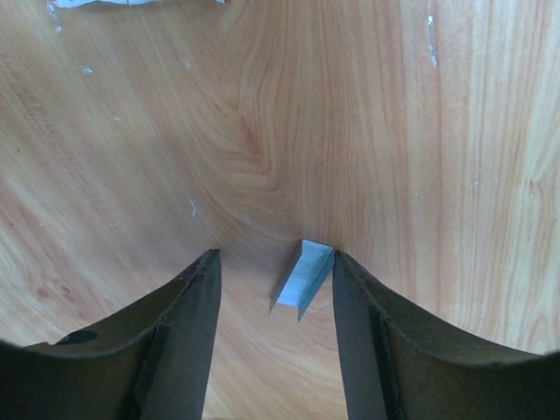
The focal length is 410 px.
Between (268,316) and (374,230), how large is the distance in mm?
62

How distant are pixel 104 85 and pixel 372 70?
0.243 feet

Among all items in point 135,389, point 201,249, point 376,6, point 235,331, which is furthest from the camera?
point 235,331

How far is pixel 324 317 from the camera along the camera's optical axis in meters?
0.171

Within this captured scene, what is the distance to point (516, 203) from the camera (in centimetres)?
13.1

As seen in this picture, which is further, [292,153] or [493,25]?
[292,153]

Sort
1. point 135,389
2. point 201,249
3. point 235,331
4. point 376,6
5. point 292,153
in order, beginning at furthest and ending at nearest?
point 235,331, point 201,249, point 292,153, point 376,6, point 135,389

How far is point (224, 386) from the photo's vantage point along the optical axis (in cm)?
20.8

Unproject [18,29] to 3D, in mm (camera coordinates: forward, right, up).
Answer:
(106, -69, 47)

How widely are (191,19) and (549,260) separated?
0.143m

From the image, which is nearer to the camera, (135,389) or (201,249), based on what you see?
(135,389)

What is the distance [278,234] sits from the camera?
144 mm

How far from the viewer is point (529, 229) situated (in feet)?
0.450

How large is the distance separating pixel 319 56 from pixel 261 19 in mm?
17

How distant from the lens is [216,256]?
0.131 metres

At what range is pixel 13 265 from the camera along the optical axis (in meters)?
0.162

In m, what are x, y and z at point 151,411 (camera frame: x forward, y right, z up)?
(0.068, -0.022, -0.034)

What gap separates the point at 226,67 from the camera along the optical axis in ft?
0.360

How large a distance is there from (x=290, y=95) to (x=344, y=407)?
17.4cm

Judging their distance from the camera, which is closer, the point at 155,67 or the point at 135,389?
the point at 135,389

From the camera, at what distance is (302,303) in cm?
16.3

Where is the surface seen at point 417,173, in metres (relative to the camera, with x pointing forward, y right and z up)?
(0.126, 0.043, 0.011)

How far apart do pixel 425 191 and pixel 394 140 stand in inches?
0.86
